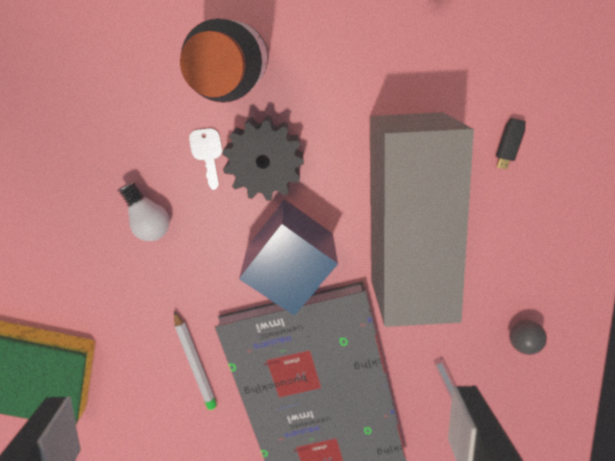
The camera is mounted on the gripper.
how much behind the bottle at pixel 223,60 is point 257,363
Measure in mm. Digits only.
162
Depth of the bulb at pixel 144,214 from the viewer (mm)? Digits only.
354
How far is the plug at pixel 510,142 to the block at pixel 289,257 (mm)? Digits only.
174
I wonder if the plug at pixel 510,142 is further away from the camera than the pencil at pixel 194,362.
No.
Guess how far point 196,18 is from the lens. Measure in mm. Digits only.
332
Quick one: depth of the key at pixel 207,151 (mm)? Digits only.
360
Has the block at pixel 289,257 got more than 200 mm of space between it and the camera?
Yes.
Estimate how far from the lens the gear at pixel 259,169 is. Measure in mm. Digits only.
345
